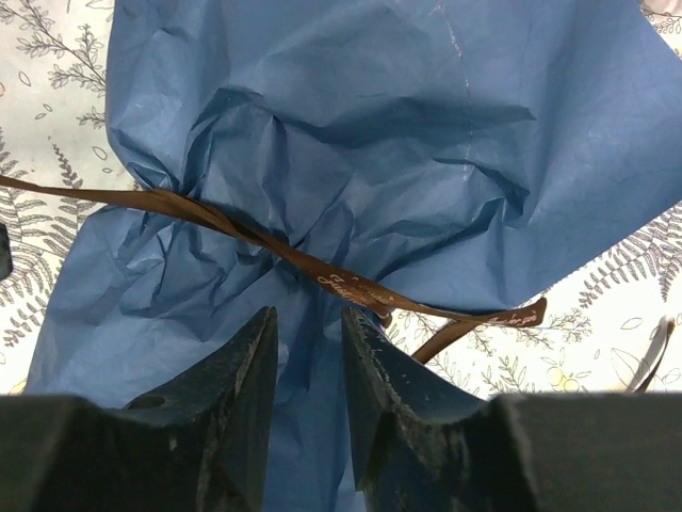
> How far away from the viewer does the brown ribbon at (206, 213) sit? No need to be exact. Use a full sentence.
The z-distance from the camera to the brown ribbon at (206, 213) is 16cm.
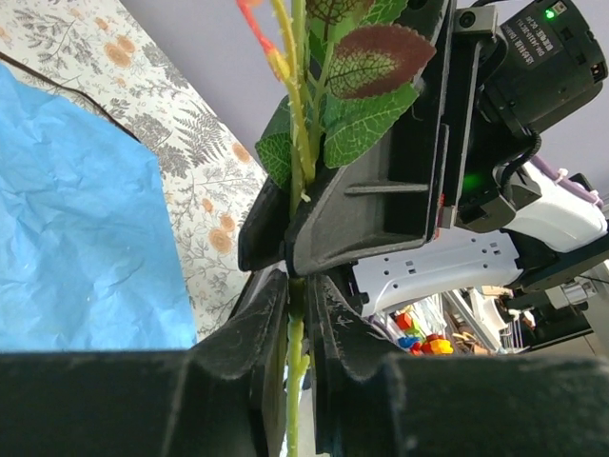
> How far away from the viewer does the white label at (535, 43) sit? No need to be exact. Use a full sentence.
The z-distance from the camera to the white label at (535, 43) is 20cm.
